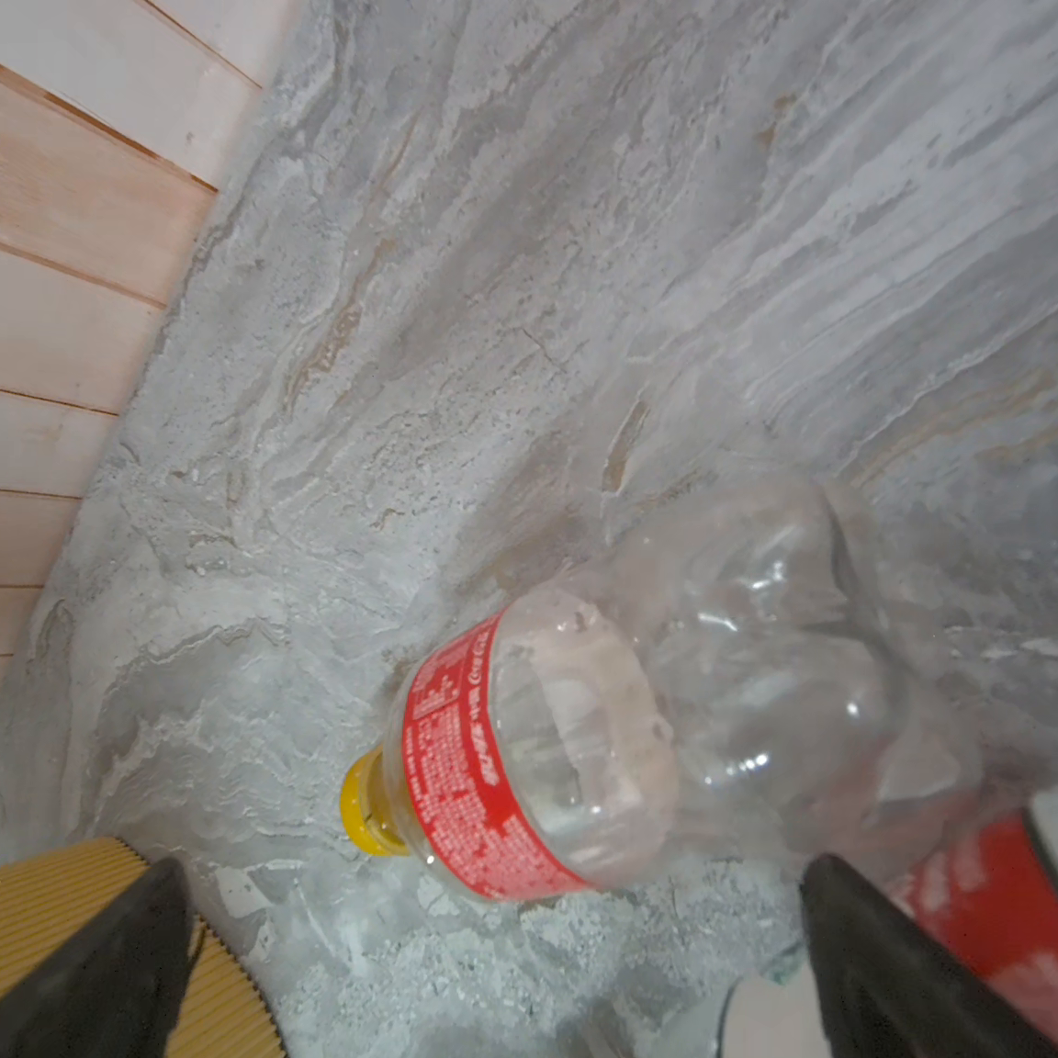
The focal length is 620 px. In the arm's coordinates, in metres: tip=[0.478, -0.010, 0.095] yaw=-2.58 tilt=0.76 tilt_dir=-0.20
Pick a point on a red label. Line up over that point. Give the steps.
Red label: pixel (478, 832)
Spot straight below the gripper: (589, 831)
Error right in the picture ~ -0.024 m
Error up in the picture ~ -0.005 m
Picture right, in the arm's axes = (cos(yaw), sin(yaw)) = (cos(-2.58), sin(-2.58)) = (-0.846, -0.533)
Picture up, in the arm's axes = (-sin(yaw), cos(yaw)) = (0.533, -0.846)
Move = error right * picture right + error up * picture up = -0.024 * (-0.846, -0.533) + (-0.005) * (0.533, -0.846) = (0.018, 0.017) m
Goal = tip + move = (0.478, -0.010) + (0.018, 0.017) = (0.496, 0.007) m
Length of the move = sqrt(0.018**2 + 0.017**2) = 0.025 m
Lined up to begin with (within 0.02 m)? 0.025 >= 0.02, so no
